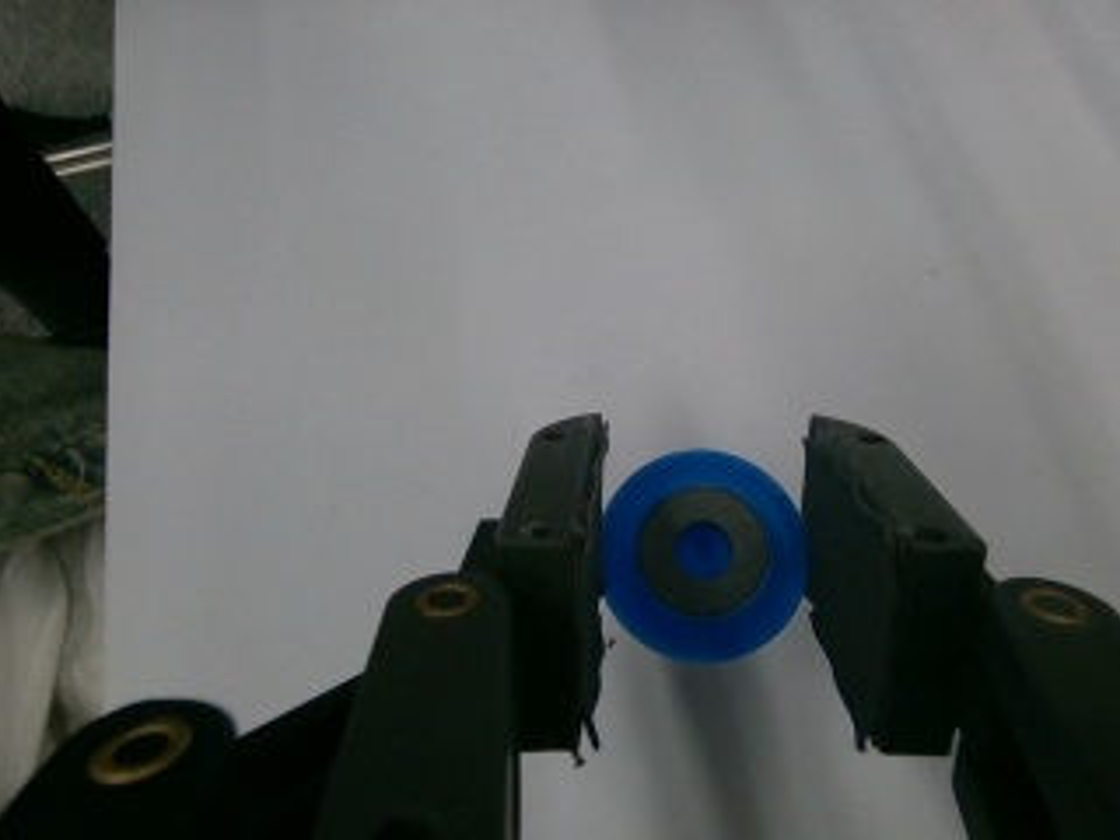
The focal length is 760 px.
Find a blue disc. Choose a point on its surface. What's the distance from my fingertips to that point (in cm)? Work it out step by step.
Where the fingertips would meet: at (689, 464), depth ≈ 11.2 cm
Blue disc: at (705, 533), depth ≈ 8.5 cm
Ahead = object depth - fingertip depth = 8.5 - 11.2 = -2.7 cm
Right of the fingertips ≈ 0.0 cm
Down from the fingertips ≈ 0.6 cm
Straight-line distance = √(ahead² + right² + down²) = √((-2.7)² + 0.0² + 0.6²) = 2.8 cm
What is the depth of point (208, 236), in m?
0.172
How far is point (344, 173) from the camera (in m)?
0.175
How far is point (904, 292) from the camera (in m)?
0.152
